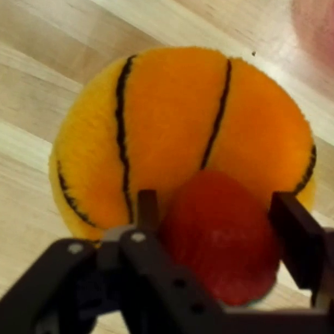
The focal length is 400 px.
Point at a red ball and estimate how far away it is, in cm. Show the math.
Position in the image: (223, 243)
Opposite edges: (176, 193), (274, 284)
Span in pixels = √((274 − 176)² + (284 − 193)²) = 134 px
Actual span ≈ 4.8 cm
Depth = focal length × actual span / span in pixels = 400 × 4.8 / 134 = 14.3 cm
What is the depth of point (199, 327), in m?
0.079
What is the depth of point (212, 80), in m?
0.179
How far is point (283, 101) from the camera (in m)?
0.184
